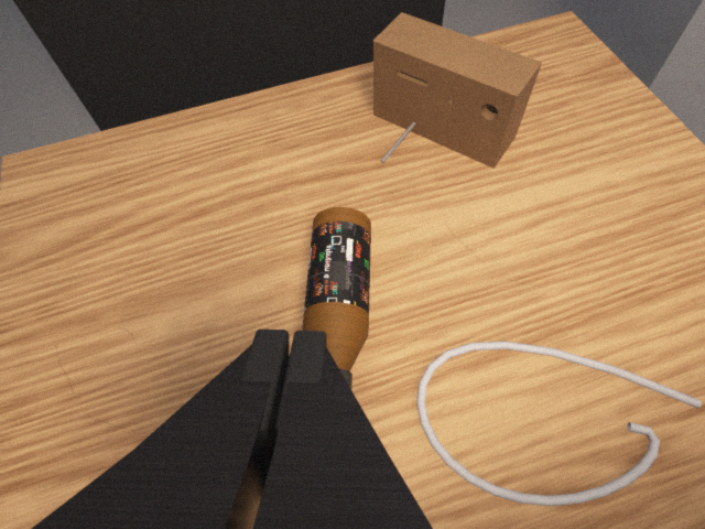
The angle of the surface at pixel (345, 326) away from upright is 58 degrees.
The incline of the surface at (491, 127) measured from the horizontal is 90 degrees.
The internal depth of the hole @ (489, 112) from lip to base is 0.01 m.
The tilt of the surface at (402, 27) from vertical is 90 degrees.
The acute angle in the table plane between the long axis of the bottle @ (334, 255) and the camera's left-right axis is 88 degrees.
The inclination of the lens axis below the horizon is 60 degrees.
